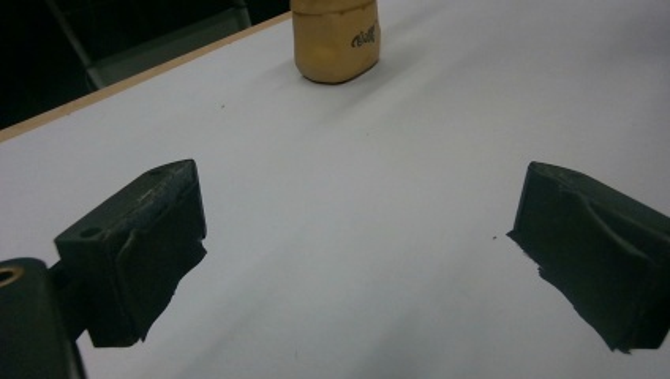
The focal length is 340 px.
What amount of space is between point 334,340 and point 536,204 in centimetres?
9.5

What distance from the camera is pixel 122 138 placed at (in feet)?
0.97

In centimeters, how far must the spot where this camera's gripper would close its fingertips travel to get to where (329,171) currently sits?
11.4

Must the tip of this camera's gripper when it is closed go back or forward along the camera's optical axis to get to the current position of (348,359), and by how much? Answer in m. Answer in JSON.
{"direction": "forward", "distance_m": 0.023}

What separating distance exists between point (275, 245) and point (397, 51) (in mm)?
262

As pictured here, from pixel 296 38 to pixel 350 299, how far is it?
0.24 metres

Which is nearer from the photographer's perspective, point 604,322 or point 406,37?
point 604,322

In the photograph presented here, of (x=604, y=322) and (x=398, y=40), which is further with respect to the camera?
(x=398, y=40)

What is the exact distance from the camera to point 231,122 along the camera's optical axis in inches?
11.44

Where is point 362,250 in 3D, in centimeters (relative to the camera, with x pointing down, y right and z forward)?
(3.1, 1.4, 17.3)

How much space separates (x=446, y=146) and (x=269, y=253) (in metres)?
0.13

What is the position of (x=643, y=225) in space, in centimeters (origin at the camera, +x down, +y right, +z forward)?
(0.6, 5.6, 6.1)

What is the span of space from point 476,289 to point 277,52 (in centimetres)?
34.9

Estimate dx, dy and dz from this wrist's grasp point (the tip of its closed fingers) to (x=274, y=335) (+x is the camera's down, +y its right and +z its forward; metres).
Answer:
(0.060, -0.036, 0.034)

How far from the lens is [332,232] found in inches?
7.26

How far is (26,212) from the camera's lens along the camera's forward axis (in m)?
0.23

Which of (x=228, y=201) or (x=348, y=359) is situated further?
(x=228, y=201)

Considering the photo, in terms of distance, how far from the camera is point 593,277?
0.230 ft

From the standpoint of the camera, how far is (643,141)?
20.7 cm

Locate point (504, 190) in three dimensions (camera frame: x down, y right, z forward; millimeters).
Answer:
(0, 95, 191)

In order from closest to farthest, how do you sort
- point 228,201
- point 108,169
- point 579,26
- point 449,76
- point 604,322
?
1. point 604,322
2. point 228,201
3. point 108,169
4. point 449,76
5. point 579,26

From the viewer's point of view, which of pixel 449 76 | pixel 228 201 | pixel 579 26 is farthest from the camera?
pixel 579 26

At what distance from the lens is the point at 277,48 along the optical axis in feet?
1.35

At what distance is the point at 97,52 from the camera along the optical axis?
4.628 feet

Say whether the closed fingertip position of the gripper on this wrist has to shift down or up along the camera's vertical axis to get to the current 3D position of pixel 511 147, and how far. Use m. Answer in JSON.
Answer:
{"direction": "up", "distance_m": 0.029}

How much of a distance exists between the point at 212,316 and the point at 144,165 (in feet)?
0.51

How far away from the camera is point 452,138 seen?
9.16 inches
